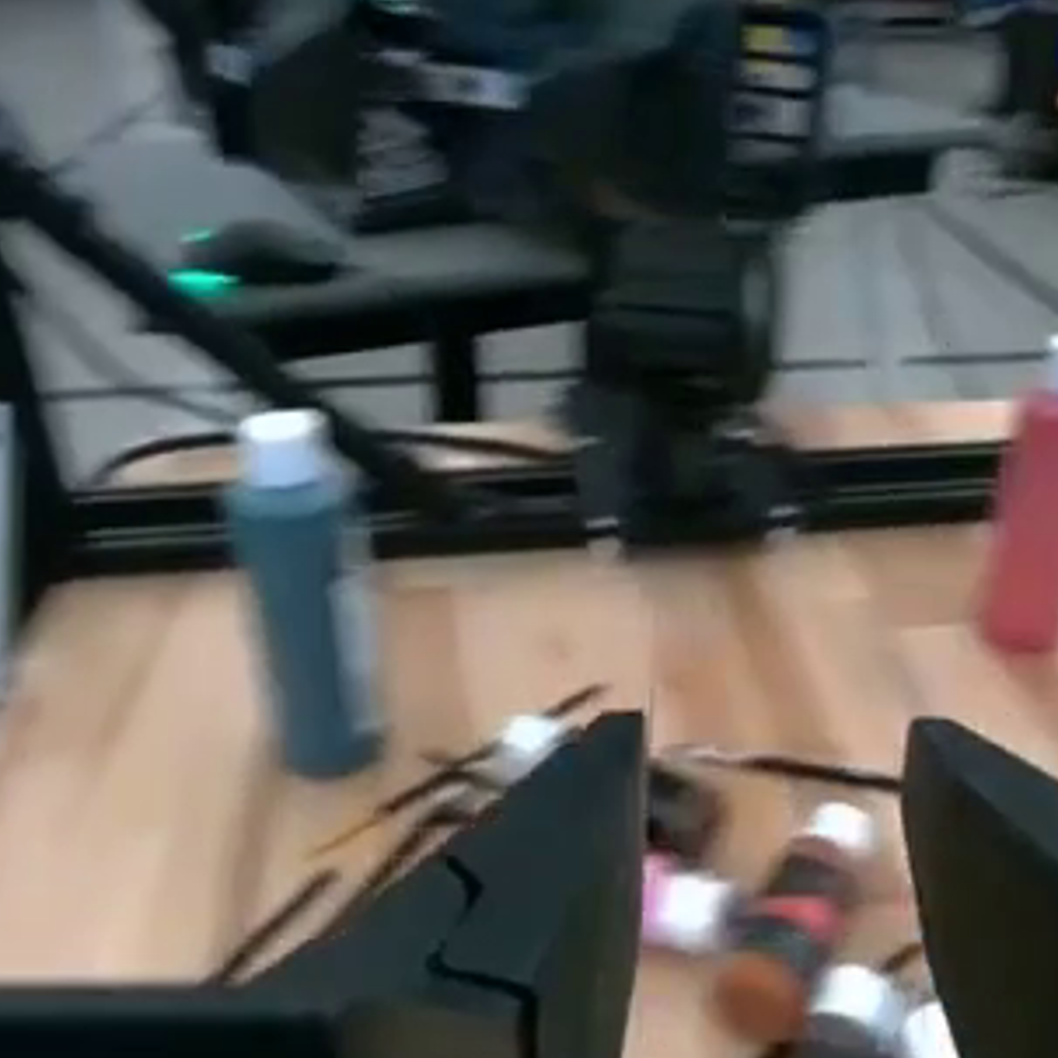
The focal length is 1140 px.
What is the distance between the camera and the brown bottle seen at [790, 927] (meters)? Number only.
0.40
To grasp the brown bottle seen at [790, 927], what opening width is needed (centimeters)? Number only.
3
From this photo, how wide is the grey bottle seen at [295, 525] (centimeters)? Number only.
4
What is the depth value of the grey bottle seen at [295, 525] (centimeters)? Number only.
44
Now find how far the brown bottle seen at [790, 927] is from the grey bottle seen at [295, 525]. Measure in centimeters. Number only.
24
